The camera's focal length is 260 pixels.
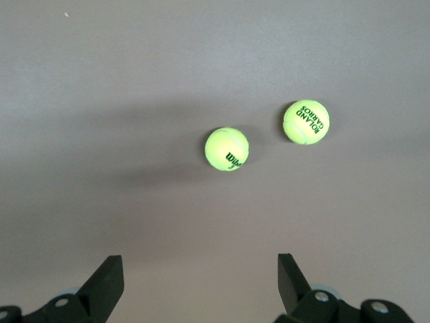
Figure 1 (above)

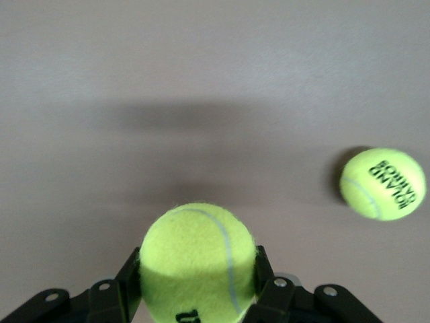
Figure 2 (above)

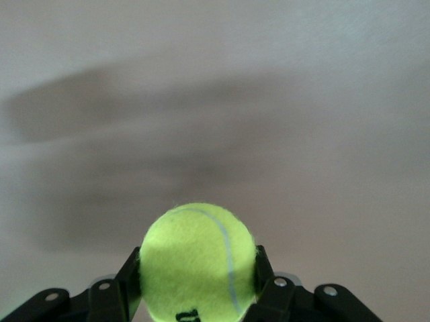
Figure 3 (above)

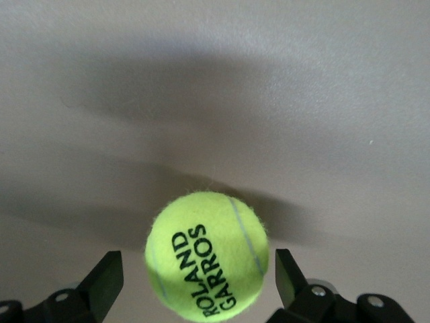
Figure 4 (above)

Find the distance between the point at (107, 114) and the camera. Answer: 154 millimeters
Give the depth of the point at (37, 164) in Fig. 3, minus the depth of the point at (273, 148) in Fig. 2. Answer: 159 millimeters
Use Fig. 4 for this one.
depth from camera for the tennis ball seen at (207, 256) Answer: 114 millimeters
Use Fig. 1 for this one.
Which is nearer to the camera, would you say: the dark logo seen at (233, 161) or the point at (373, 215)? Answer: the dark logo seen at (233, 161)
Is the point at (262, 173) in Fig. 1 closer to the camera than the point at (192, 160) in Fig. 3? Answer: no
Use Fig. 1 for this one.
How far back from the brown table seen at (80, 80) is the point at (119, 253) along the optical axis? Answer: 87 millimeters
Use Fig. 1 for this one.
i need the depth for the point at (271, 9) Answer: 388 millimeters
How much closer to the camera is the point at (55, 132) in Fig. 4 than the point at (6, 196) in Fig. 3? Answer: 328 millimeters
